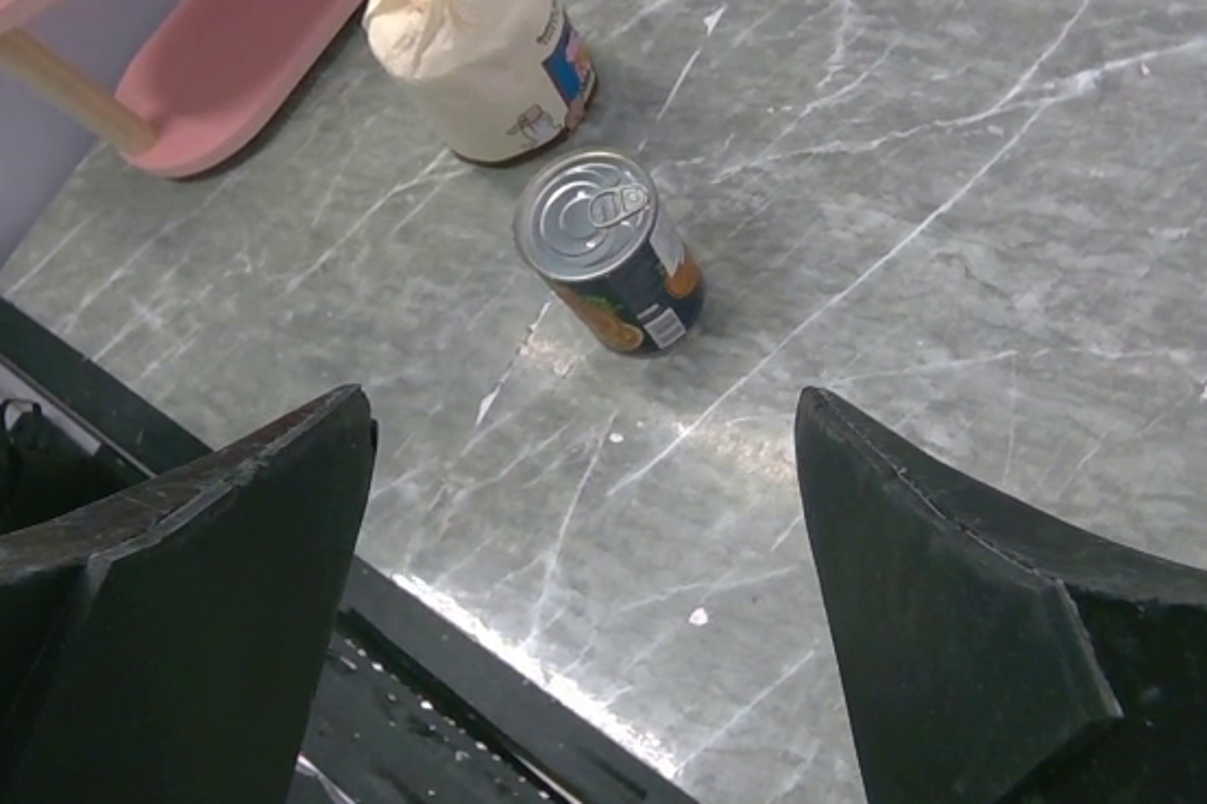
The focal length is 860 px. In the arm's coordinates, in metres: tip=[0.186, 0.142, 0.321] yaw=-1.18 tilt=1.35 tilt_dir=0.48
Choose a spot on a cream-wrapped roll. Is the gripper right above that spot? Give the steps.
Cream-wrapped roll: pixel (467, 25)
Going straight down, the gripper lands at: (826, 610)
Offset right in the picture ≈ -0.155 m
Offset up in the picture ≈ 0.309 m
Picture right, in the arm's axes = (cos(yaw), sin(yaw)) = (cos(-1.18), sin(-1.18)) = (0.381, -0.925)
Picture up, in the arm's axes = (-sin(yaw), cos(yaw)) = (0.925, 0.381)
Move = offset right · picture right + offset up · picture up = -0.155 · (0.381, -0.925) + 0.309 · (0.925, 0.381) = (0.227, 0.261) m
New position = tip + move = (0.186, 0.142) + (0.227, 0.261) = (0.413, 0.403) m
Distance to move = √(0.227² + 0.261²) = 0.346 m
Lined up (within 0.02 m)? 0.346 ≥ 0.02, so no
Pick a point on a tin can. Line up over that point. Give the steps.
Tin can: pixel (591, 229)
Going straight down, the gripper lands at: (826, 610)
Offset right in the picture ≈ -0.081 m
Offset up in the picture ≈ 0.166 m
Picture right, in the arm's axes = (cos(yaw), sin(yaw)) = (cos(-1.18), sin(-1.18)) = (0.381, -0.925)
Picture up, in the arm's axes = (-sin(yaw), cos(yaw)) = (0.925, 0.381)
Move = offset right · picture right + offset up · picture up = -0.081 · (0.381, -0.925) + 0.166 · (0.925, 0.381) = (0.123, 0.138) m
New position = tip + move = (0.186, 0.142) + (0.123, 0.138) = (0.309, 0.280) m
Distance to move = √(0.123² + 0.138²) = 0.185 m
Already lined up (within 0.02 m)? 0.185 ≥ 0.02, so no
